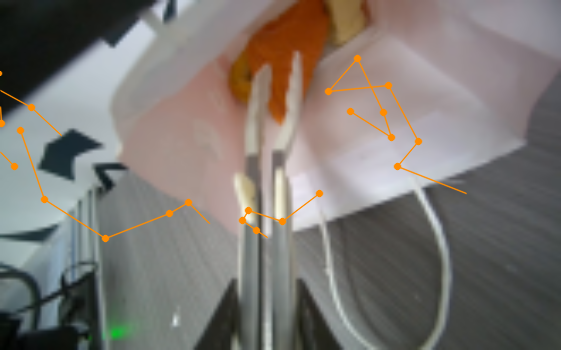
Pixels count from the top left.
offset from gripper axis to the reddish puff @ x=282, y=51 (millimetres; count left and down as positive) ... -18, -105
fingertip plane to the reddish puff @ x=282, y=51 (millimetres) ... 181
